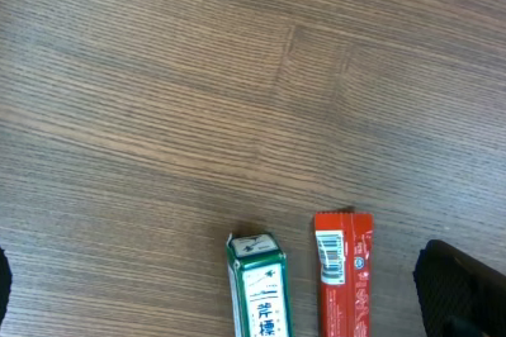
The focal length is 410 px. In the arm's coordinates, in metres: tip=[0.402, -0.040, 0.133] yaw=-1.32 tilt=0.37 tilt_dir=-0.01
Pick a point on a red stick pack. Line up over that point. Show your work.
Red stick pack: at (343, 227)
Going straight down, the gripper lands at: (188, 152)
Error right in the image ~ 0.093 m
Error up in the image ~ -0.045 m
Image right, in the arm's axes = (cos(yaw), sin(yaw)) = (cos(-1.32), sin(-1.32)) = (0.248, -0.969)
Image up, in the arm's axes = (-sin(yaw), cos(yaw)) = (0.969, 0.248)
Move = error right * image right + error up * image up = 0.093 * (0.248, -0.969) + (-0.045) * (0.969, 0.248) = (-0.021, -0.101) m
New position = tip + move = (0.402, -0.040) + (-0.021, -0.101) = (0.381, -0.141) m
Length of the move = sqrt((-0.021)**2 + (-0.101)**2) = 0.103 m
Lined up before the move (within 0.02 m)? 0.103 >= 0.02, so no
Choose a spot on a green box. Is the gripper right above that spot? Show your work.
Green box: at (258, 261)
Going straight down, the gripper lands at: (188, 152)
Error right in the image ~ 0.037 m
Error up in the image ~ -0.055 m
Image right, in the arm's axes = (cos(yaw), sin(yaw)) = (cos(-1.32), sin(-1.32)) = (0.248, -0.969)
Image up, in the arm's axes = (-sin(yaw), cos(yaw)) = (0.969, 0.248)
Move = error right * image right + error up * image up = 0.037 * (0.248, -0.969) + (-0.055) * (0.969, 0.248) = (-0.044, -0.049) m
New position = tip + move = (0.402, -0.040) + (-0.044, -0.049) = (0.358, -0.089) m
Length of the move = sqrt((-0.044)**2 + (-0.049)**2) = 0.066 m
Lined up (within 0.02 m)? 0.066 >= 0.02, so no
